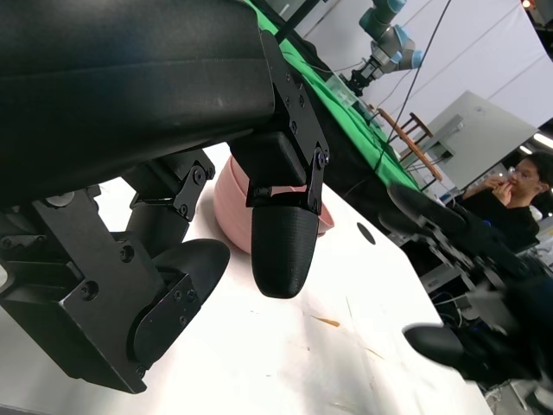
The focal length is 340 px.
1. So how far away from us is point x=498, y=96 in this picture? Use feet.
About 7.2 feet
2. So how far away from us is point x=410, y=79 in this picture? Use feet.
About 6.6 feet
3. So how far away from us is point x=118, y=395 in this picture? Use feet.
About 0.6 feet
